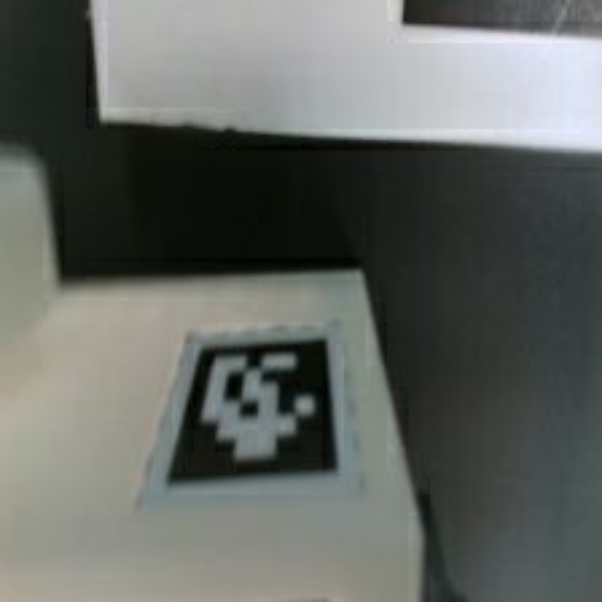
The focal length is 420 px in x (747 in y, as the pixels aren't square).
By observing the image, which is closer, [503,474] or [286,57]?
[286,57]

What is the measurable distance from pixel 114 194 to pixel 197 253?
0.016 meters

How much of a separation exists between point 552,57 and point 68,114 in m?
0.086

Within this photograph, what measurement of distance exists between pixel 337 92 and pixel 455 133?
0.87 inches

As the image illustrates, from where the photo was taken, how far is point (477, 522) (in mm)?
97

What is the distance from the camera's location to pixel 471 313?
86 mm

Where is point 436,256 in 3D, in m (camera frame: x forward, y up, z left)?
(0.083, 0.004, -0.026)

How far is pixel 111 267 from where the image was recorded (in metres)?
0.082

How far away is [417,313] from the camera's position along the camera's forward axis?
0.282 ft

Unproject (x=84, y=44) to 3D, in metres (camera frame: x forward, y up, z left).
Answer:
(0.073, 0.024, 0.038)

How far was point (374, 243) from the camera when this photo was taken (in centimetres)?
8.2

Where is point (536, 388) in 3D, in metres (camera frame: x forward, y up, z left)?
(0.090, -0.011, -0.049)

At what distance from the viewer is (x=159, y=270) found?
0.271 ft

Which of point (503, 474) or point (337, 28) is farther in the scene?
point (503, 474)

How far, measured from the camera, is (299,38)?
0.240 ft

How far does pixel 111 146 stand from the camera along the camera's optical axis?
0.253ft

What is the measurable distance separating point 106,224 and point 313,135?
0.040 m

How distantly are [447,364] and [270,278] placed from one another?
0.038 meters

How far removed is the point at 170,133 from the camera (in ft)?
0.252

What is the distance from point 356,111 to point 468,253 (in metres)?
0.028
